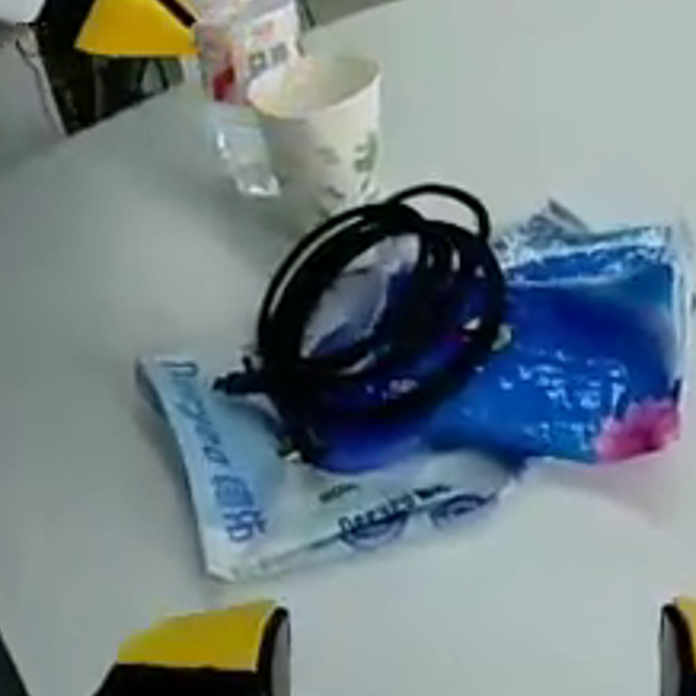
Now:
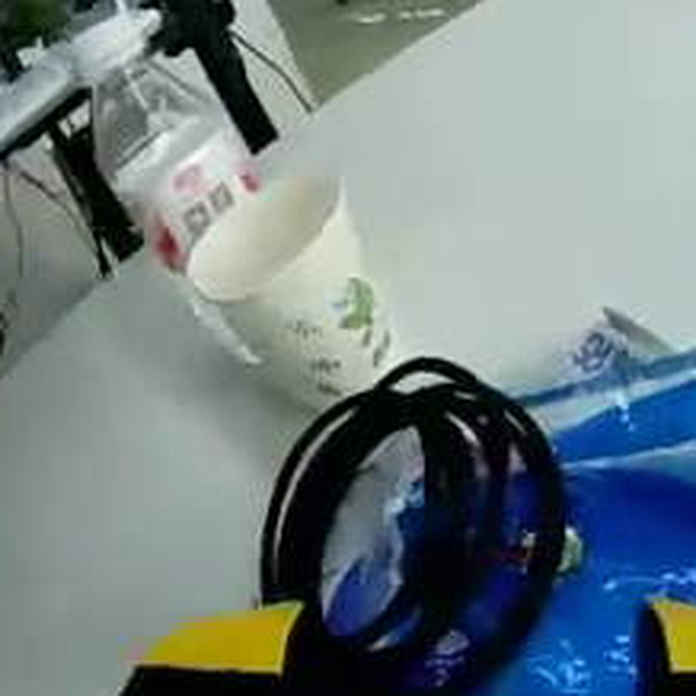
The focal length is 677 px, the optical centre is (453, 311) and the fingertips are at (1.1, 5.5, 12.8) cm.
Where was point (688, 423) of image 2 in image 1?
[599, 270]
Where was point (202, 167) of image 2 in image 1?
[274, 25]
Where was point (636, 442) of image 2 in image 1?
[561, 273]
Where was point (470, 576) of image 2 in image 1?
[426, 340]
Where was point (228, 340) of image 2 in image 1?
[246, 167]
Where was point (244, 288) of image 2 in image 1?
[296, 112]
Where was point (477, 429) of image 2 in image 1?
[458, 245]
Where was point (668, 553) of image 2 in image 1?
[571, 350]
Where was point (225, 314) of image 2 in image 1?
[266, 134]
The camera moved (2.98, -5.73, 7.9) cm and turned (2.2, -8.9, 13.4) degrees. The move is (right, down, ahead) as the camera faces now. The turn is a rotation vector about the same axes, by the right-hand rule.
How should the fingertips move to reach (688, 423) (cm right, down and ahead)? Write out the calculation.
Match in image 1: (599, 270)
Lens distortion: small
Without the rotation = (599, 270) rotated by (-2.2, 8.9, -13.4) degrees = (701, 248)
Parallax in y = 248 - 423 = -175 px
Pixels from centre = 248 - 311 = -63 px
Depth = (focal length × move down - pixels from centre × move ahead) / parallax = (677 × (-5.73) - (-63) × 7.9) / (-175) = (-3879.21 - (-497.7)) / (-175) = -3381.51 / (-175) = 19.3 cm
Right of the camera ≈ 7.1 cm
Down from the camera ≈ 3.4 cm
From the fingertips = (right, down, depth) - fingertips = (7.1, 3.4, 19.3) - (1.1, 5.5, 12.8) = (6.0, -2.1, 6.5) cm
Between the fingers? no
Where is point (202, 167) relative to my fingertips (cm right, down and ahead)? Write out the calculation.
Match in image 1: (274, 25)
Lens distortion: too large to triangulate
Depth by eye ≈ 26.4 cm
Right of the camera ≈ -10.4 cm
Down from the camera ≈ -6.0 cm
From the fingertips = (right, down, depth) - fingertips = (-10.4, -6.0, 26.4) - (1.1, 5.5, 12.8) = (-11.5, -11.5, 13.6) cm
Between the fingers? no
